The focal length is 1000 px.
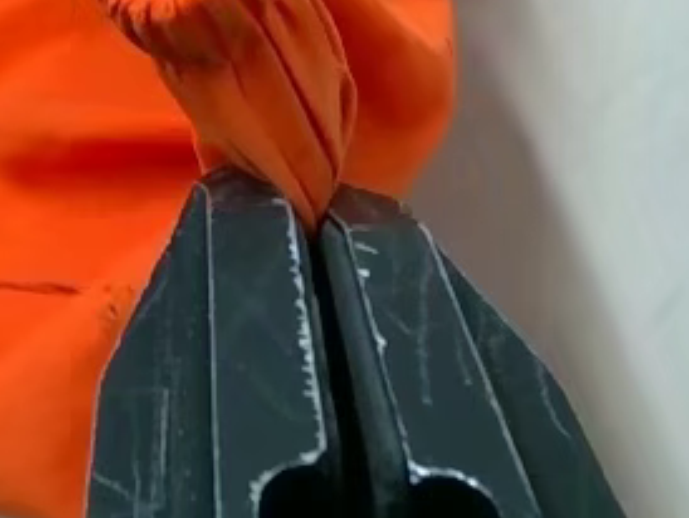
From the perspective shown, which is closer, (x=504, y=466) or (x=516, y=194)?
(x=504, y=466)

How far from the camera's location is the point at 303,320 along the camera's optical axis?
0.067 metres

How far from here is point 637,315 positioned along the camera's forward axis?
196mm

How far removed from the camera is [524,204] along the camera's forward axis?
0.209m

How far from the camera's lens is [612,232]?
204 mm

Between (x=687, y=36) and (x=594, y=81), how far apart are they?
0.90 inches

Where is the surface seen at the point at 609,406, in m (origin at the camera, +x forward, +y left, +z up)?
(0.189, -0.047, -0.026)

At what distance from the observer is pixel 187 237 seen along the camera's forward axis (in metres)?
0.074

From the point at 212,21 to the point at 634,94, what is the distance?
161mm

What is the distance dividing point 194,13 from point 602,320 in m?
0.139

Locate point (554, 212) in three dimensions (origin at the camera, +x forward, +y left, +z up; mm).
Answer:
(208, -42, 10)

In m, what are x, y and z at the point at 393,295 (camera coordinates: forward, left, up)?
(0.071, -0.003, -0.002)

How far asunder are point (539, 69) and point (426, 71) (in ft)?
0.407

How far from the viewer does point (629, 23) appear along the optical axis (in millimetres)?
225

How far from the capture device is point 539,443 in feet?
0.213

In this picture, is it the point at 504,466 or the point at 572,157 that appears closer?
the point at 504,466

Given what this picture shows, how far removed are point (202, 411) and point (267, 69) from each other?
0.029 m

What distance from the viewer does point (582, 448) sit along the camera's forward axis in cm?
6.6

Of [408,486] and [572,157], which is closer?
[408,486]

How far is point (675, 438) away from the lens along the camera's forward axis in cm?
18.5
